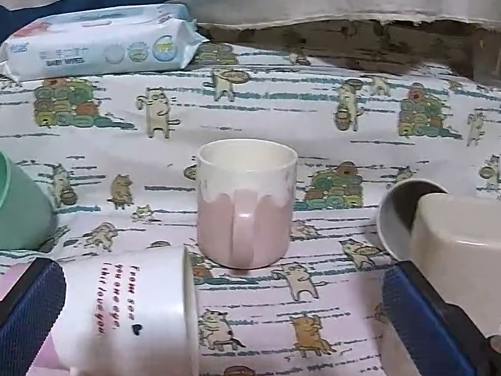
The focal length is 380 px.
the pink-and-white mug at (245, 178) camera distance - 27.5 centimeters
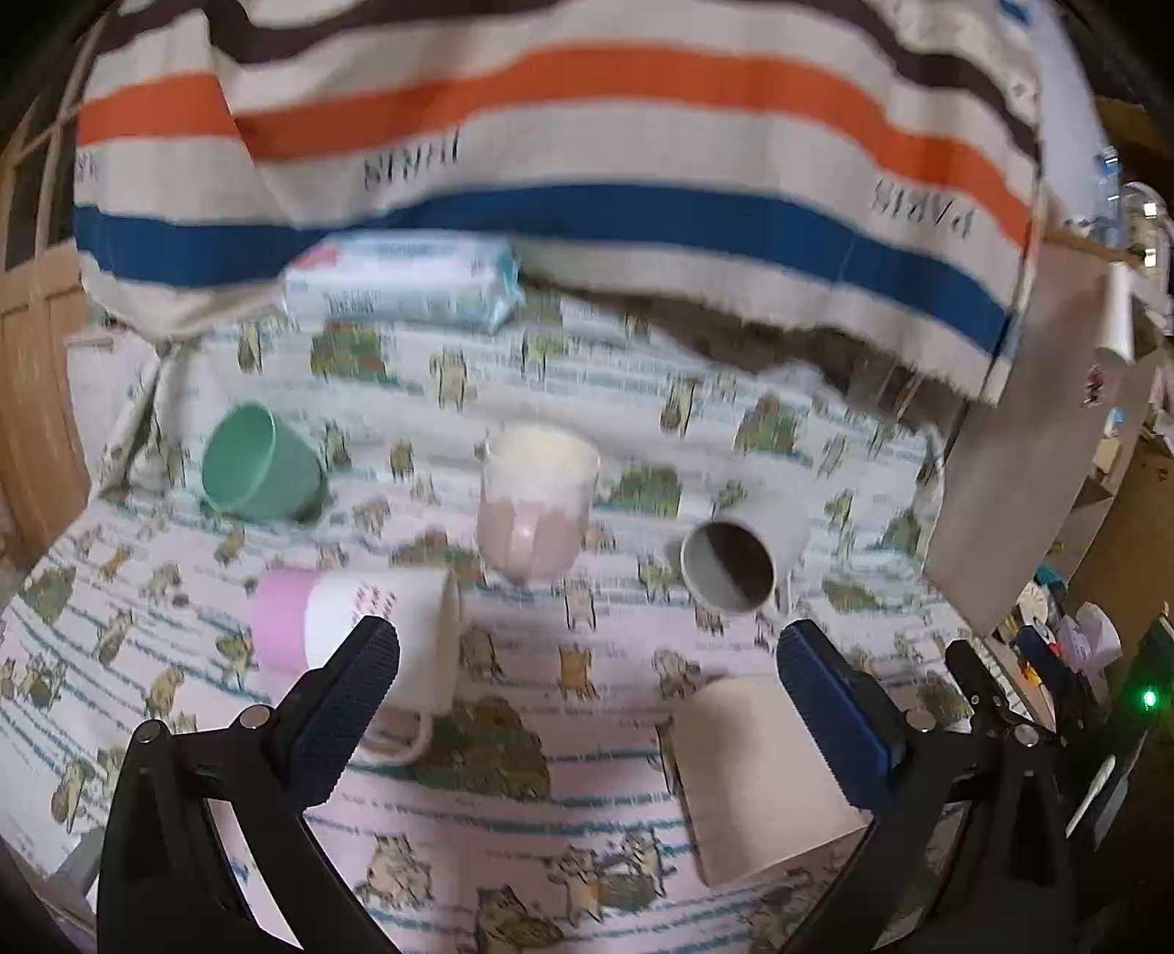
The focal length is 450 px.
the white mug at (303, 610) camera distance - 18.5 centimeters
